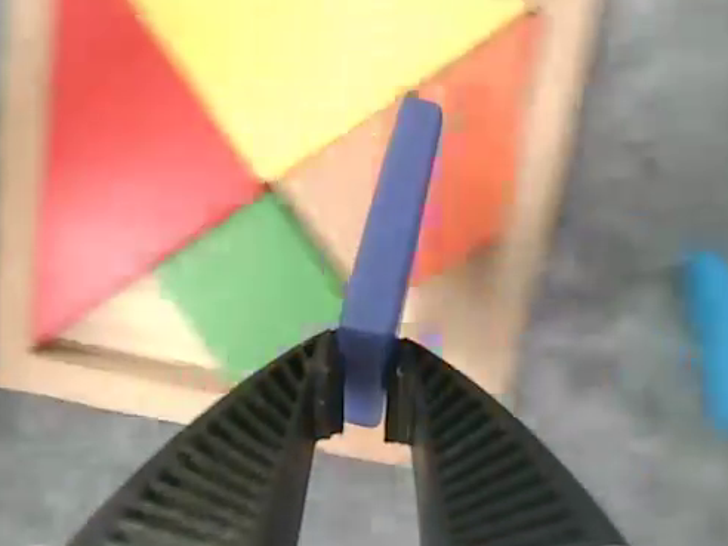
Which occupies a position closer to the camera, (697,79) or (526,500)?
(526,500)

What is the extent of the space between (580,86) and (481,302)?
52 millimetres

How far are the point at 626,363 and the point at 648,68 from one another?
0.070 meters

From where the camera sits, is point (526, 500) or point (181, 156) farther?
point (181, 156)

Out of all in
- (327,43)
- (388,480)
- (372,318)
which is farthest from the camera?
(388,480)

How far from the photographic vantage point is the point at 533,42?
5.45 inches

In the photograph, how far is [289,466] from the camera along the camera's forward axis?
9.7 centimetres

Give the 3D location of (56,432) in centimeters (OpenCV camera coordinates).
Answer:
(-7.9, 4.1, 17.8)

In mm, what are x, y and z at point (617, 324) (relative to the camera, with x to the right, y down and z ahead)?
(62, 13, 162)

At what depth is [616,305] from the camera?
16.1 cm

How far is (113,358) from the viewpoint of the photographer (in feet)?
0.550

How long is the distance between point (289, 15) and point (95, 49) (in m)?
0.043

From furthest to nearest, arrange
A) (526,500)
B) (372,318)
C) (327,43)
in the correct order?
(327,43)
(372,318)
(526,500)

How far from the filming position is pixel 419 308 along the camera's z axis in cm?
16.0

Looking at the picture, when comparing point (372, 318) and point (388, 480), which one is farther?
point (388, 480)

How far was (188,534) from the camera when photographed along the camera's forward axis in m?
0.082

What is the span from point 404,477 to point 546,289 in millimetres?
61

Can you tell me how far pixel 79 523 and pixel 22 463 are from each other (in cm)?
2.1

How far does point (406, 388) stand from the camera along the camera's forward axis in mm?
113

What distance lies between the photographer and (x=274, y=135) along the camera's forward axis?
147 millimetres

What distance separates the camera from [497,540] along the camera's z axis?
0.083 metres

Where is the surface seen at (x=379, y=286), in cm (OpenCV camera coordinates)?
(0.3, 0.2, 11.6)

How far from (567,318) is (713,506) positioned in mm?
63
